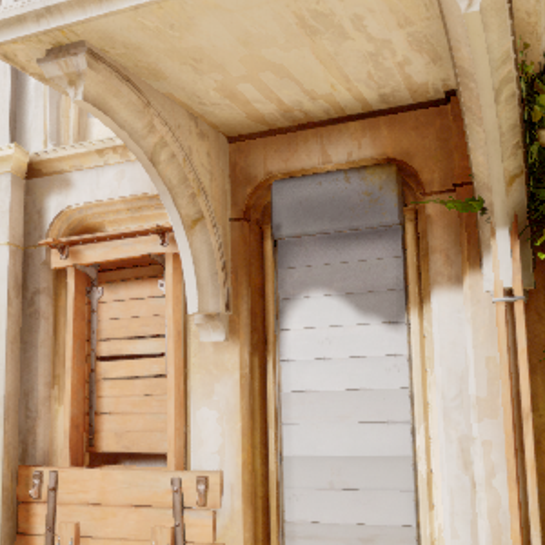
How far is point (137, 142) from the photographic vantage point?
458cm

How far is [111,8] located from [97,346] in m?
3.44

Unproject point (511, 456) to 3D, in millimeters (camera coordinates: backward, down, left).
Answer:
(-3714, 1272, -1644)

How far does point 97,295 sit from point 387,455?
3.37 m

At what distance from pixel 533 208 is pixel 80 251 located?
14.1ft

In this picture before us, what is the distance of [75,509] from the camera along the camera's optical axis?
224 inches

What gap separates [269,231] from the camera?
540cm

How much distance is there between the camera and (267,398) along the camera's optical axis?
16.9 feet

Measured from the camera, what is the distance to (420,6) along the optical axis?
3516mm

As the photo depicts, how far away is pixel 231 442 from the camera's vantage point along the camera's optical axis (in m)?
5.10

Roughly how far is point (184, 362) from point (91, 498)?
1.51 metres

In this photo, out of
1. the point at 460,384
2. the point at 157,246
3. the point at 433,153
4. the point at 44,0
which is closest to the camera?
the point at 44,0

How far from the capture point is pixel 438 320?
14.5ft

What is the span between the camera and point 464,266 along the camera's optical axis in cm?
432

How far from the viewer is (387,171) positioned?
4.92m

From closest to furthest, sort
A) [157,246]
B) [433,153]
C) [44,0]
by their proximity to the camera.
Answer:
[44,0] < [433,153] < [157,246]

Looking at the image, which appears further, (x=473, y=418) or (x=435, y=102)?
(x=435, y=102)

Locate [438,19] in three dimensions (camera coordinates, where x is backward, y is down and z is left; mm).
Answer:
(-3628, -1585, -1064)

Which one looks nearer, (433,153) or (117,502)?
(433,153)

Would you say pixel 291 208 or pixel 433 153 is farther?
pixel 291 208

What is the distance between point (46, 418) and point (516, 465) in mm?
4553

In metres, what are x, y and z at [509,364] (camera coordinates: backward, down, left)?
(-3.91, 0.66, -1.70)

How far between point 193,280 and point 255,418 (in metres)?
1.32
